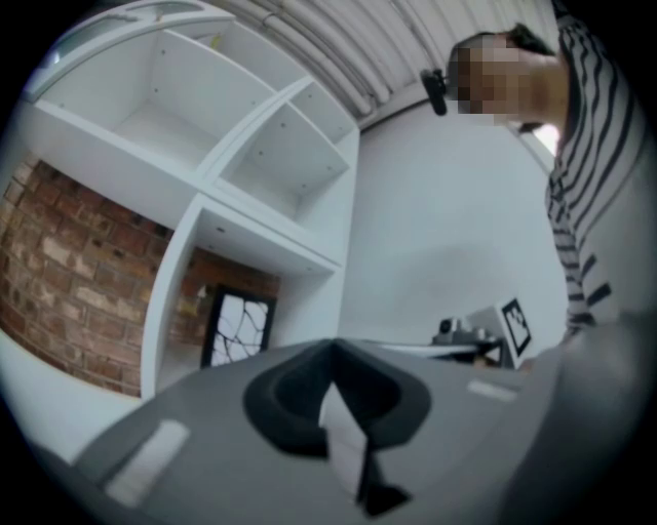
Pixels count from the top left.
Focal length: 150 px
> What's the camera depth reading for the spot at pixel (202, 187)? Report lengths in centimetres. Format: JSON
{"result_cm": 15.1}
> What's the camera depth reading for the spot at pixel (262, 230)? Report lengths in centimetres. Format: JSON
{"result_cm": 21.3}
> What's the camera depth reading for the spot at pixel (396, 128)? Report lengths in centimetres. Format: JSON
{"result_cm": 92.2}
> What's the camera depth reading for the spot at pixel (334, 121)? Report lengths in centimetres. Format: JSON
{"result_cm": 52.0}
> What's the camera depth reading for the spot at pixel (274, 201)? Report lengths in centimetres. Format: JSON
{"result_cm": 49.8}
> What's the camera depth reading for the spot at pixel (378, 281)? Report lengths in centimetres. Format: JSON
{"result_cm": 63.4}
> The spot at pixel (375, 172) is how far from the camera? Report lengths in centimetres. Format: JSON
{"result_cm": 89.4}
